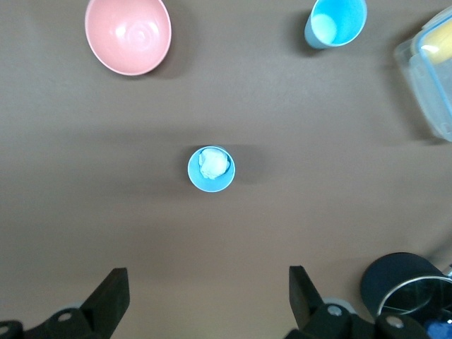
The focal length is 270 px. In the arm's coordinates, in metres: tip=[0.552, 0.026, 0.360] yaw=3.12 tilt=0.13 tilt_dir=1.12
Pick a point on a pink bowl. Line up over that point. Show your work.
Pink bowl: at (128, 31)
Where the gripper would land: (230, 159)
Offset right in the image: about -0.170 m
Offset up in the image: about 0.220 m
Image right, in the arm's axes = (cos(yaw), sin(yaw)) = (cos(3.12), sin(3.12)) = (-1.000, 0.022)
Image up, in the arm's axes = (-sin(yaw), cos(yaw)) = (-0.022, -1.000)
Move = offset right * image right + offset up * image up = -0.170 * (-1.000, 0.022) + 0.220 * (-0.022, -1.000) = (0.165, -0.224) m
New position = tip + move = (0.552, 0.026) + (0.165, -0.224) = (0.717, -0.198) m
Distance to move = sqrt(0.165^2 + (-0.224)^2) = 0.278 m
Lined up before the move (within 0.02 m)? 0.278 >= 0.02, so no
